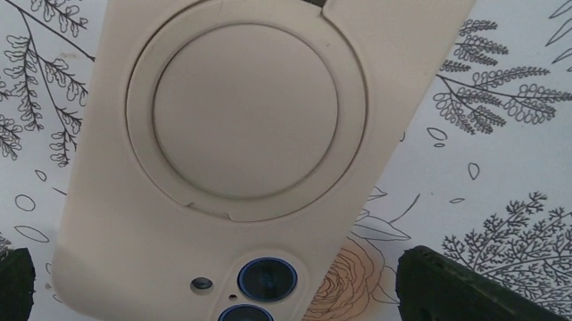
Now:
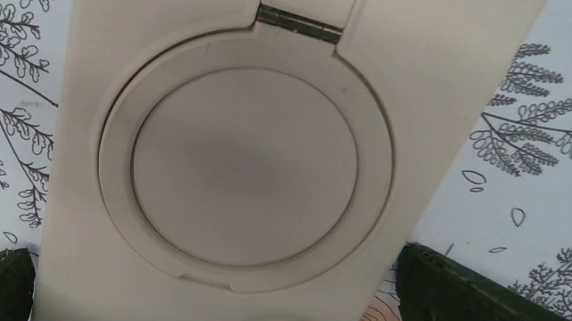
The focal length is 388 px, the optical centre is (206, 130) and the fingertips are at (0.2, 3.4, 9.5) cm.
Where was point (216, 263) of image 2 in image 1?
[218, 193]
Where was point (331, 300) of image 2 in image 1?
[313, 233]
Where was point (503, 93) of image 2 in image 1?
[460, 61]
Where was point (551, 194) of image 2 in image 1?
[501, 151]
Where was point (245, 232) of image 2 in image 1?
[244, 166]
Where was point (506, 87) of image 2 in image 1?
[462, 56]
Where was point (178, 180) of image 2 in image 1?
[191, 118]
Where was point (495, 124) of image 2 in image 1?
[454, 88]
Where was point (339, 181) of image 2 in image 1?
[323, 123]
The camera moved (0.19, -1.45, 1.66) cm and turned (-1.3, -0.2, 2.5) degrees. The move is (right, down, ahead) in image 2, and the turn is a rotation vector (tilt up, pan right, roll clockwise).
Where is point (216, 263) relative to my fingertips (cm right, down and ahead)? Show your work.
Match in image 1: (218, 193)
Lens distortion: small
Without the rotation = (218, 193) rotated by (1.3, 0.2, -2.5) degrees = (222, 183)
Disparity in y = 183 − 263 = -80 px
Pixels from centre = 183 − 130 = 53 px
Depth = (focal length × move down − pixels from centre × move ahead) ÷ disparity = (388 × (-1.45) − 53 × 1.66) ÷ (-80) = (-562.6 − 87.98) ÷ (-80) = -650.58 ÷ (-80) = 8.1 cm
Right of the camera = (x − centre x) × depth ÷ focal length = (216 − 206) × 8.1 ÷ 388 = 0.2 cm
Down from the camera = (y − centre y) × depth ÷ focal length = (263 − 130) × 8.1 ÷ 388 = 2.8 cm
Offset = (right, down, depth) − fingertips = (0.2, 2.8, 8.1) − (0.2, 3.4, 9.5) = (0.0, -0.6, -1.4) cm
Would closing now pinch that exact spot? maybe
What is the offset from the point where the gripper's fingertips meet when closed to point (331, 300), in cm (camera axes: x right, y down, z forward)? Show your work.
Match in image 1: (313, 233)
Lens distortion: small
Without the rotation = (313, 233) rotated by (1.3, 0.2, -2.5) degrees = (318, 219)
Disparity in y = 219 − 300 = -81 px
Pixels from centre = 219 − 130 = 89 px
Depth = (focal length × move down − pixels from centre × move ahead) ÷ disparity = (388 × (-1.45) − 89 × 1.66) ÷ (-81) = (-562.6 − 147.74) ÷ (-81) = -710.34 ÷ (-81) = 8.8 cm
Right of the camera = (x − centre x) × depth ÷ focal length = (331 − 206) × 8.8 ÷ 388 = 2.8 cm
Down from the camera = (y − centre y) × depth ÷ focal length = (300 − 130) × 8.8 ÷ 388 = 3.9 cm
Offset = (right, down, depth) − fingertips = (2.8, 3.9, 8.8) − (0.2, 3.4, 9.5) = (2.6, 0.5, -0.7) cm
Would closing now pinch that exact spot? maybe
